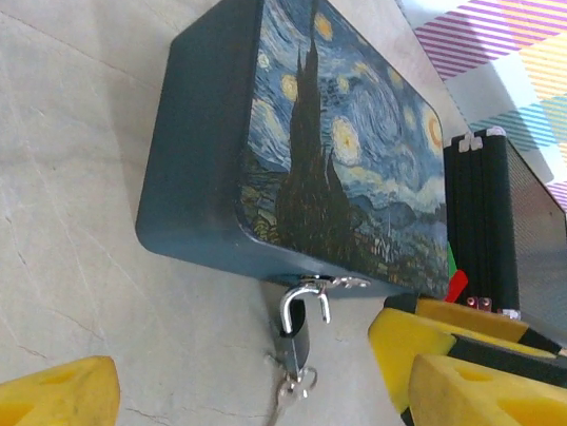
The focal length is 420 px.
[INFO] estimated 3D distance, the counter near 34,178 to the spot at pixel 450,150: 41.9 cm
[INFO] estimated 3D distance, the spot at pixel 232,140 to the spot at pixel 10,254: 9.5 cm
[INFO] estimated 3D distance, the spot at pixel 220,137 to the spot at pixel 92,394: 10.2 cm
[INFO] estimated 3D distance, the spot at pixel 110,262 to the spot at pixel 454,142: 40.1 cm
